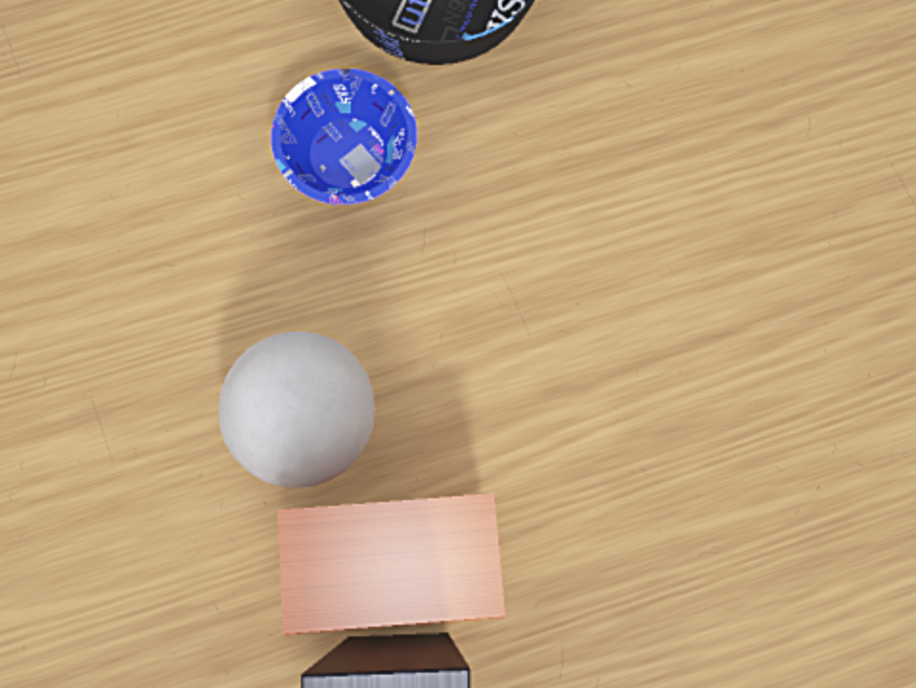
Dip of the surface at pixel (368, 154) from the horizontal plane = 0°
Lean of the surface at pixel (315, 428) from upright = 60°
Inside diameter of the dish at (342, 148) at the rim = 60 millimeters
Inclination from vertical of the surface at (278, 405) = 81°
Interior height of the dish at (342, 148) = 22 millimeters
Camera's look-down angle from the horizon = 78°
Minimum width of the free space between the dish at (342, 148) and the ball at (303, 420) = 64 millimeters
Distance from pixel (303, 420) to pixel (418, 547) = 67 millimeters
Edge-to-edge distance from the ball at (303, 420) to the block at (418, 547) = 11 millimeters
